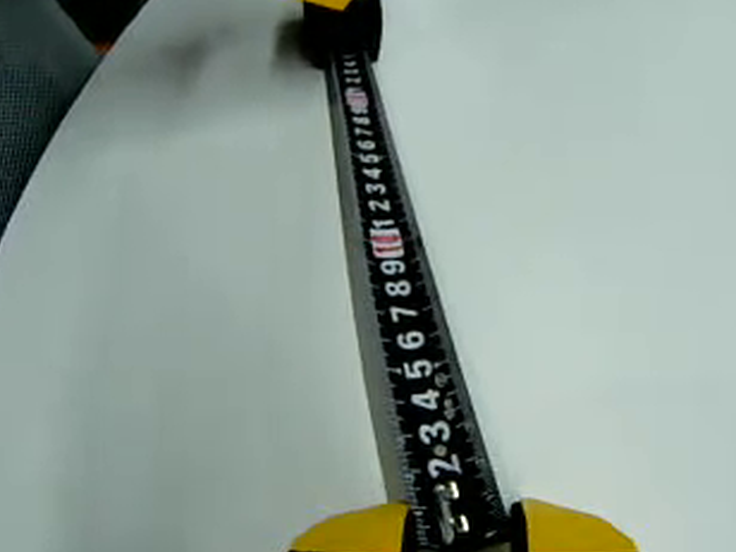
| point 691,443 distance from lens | 12.5cm |
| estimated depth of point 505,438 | 13.7cm |
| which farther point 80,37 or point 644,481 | point 80,37 |
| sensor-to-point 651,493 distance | 11.9cm |
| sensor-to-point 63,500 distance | 13.6cm |
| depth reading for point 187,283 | 18.3cm |
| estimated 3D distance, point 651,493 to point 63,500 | 18.5cm |
